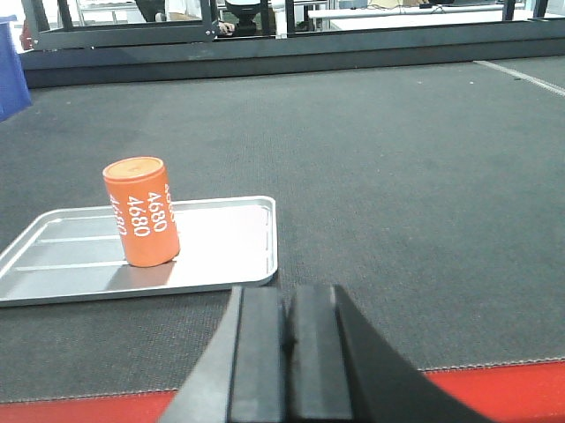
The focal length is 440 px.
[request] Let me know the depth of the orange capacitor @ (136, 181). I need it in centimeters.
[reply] The camera is 33 cm from the orange capacitor @ (136, 181).
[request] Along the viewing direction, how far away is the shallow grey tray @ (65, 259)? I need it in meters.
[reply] I'd say 0.38 m.
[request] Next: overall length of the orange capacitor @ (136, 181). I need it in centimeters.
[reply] It's 9 cm long.
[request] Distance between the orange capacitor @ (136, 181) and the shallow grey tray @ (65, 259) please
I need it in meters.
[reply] Roughly 0.11 m in a straight line.
